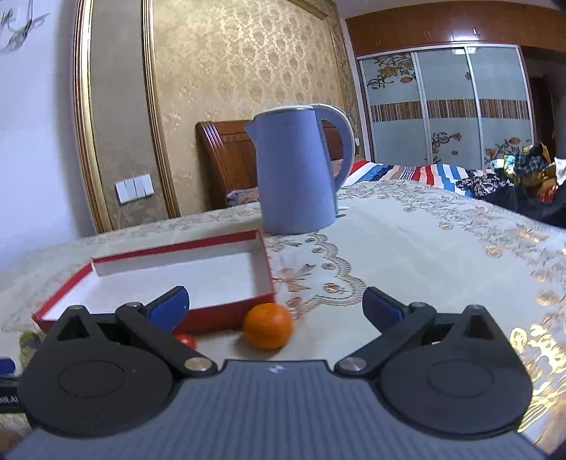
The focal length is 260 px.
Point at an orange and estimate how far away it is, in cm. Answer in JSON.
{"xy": [269, 326], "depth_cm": 20.8}
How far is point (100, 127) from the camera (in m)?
0.886
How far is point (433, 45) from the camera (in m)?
2.365
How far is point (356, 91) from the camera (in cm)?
283.7
